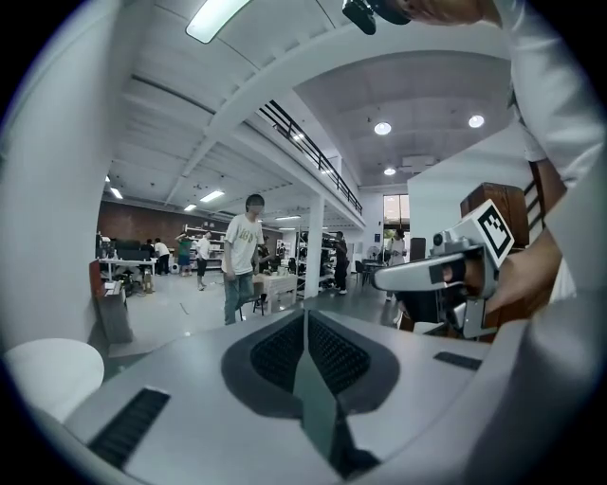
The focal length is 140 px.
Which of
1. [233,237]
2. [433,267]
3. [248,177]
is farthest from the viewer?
[248,177]

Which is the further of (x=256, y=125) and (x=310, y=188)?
(x=310, y=188)

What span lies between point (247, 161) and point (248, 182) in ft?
2.878

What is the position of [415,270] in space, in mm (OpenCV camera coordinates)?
(118, 31, 131)

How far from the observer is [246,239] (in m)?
1.525

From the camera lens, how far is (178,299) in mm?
2488

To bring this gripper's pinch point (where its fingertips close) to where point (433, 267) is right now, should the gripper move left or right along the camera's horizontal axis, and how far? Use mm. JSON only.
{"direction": "right", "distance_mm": 128}

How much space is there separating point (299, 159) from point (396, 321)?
122.00 inches

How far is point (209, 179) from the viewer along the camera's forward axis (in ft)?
9.537

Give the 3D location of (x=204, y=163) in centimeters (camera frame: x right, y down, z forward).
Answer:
(-198.1, -154.5, 225.6)

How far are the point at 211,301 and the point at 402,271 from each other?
3726mm

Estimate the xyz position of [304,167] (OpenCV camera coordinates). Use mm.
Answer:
(-18, -1463, 2604)

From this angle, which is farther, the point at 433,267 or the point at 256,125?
the point at 256,125

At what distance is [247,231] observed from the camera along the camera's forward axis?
1522 millimetres

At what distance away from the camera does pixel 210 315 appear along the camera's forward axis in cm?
217.6

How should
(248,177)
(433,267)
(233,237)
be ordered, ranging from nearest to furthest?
(433,267) < (233,237) < (248,177)

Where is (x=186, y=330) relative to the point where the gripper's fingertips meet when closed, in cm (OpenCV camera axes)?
(-181.3, 128.1, 148.3)

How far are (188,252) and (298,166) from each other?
4776mm

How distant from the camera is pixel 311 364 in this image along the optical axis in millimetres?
1070

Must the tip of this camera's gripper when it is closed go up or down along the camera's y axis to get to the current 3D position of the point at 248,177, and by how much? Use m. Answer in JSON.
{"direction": "up", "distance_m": 1.499}

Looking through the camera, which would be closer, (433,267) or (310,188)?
(433,267)

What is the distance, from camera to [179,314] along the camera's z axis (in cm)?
195.7

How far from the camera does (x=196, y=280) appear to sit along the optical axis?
409.6cm

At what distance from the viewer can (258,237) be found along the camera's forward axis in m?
1.710

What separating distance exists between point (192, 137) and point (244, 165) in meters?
1.056

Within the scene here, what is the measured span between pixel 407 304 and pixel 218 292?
4311 mm

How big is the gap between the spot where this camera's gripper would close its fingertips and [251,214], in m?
1.628
